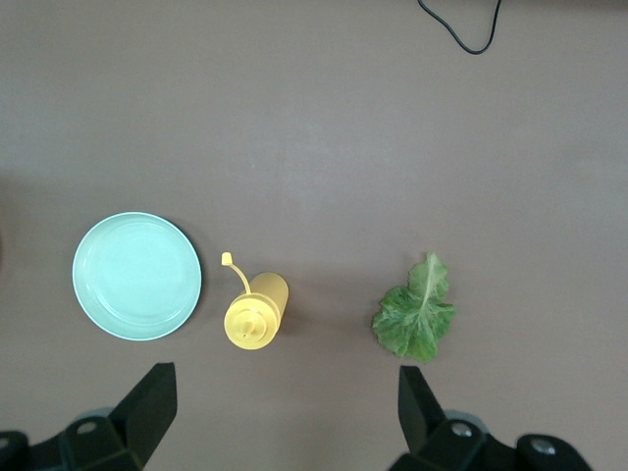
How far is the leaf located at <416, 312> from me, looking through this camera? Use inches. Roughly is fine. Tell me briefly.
Maybe 23 in.
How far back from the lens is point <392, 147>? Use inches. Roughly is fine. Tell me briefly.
About 23 in from the camera.
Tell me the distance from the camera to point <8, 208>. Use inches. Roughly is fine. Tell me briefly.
Around 23 in.
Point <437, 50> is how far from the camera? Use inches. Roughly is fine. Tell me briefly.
22 in, roughly.
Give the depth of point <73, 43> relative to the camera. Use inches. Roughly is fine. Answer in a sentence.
Point <73, 43> sits about 22 in away.
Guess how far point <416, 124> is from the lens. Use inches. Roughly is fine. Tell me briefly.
23 in from the camera.
